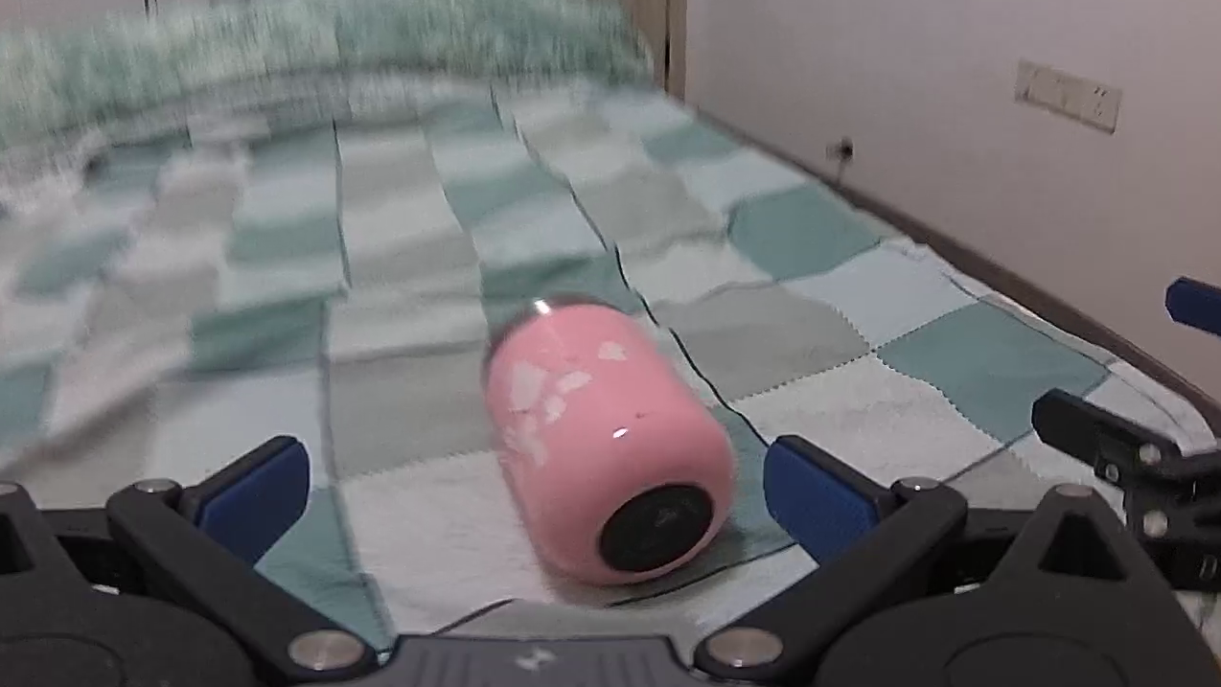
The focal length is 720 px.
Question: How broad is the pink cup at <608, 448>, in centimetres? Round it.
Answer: 8

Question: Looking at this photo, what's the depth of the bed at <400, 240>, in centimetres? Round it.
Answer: 57

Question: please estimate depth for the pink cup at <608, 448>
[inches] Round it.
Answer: 9

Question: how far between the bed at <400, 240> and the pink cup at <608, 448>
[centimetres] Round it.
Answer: 37

